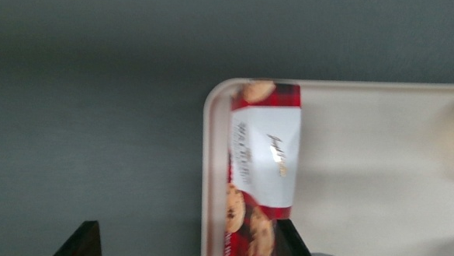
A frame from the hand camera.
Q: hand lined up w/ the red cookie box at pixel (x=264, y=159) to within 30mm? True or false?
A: False.
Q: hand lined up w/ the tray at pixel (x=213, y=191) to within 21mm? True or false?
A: False.
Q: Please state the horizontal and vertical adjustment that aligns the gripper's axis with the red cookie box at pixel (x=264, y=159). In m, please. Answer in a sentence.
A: To line the gripper up with the red cookie box at pixel (x=264, y=159) in its own frame, it should move 0.051m to the right and 0.021m up.
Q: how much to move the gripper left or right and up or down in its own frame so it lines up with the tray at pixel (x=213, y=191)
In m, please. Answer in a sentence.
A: To line the gripper up with the tray at pixel (x=213, y=191) in its own frame, it should move 0.019m to the right and 0.037m down.
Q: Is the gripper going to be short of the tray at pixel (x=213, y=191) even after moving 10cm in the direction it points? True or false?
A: True.
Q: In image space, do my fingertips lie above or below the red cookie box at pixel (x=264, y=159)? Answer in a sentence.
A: In the photo, the fingertips are below the red cookie box at pixel (x=264, y=159).
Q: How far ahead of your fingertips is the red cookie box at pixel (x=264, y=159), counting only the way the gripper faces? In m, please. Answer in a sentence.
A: The forward offset of the red cookie box at pixel (x=264, y=159) from the gripper's fingertips along the gripper's pointing direction is 0.048m.
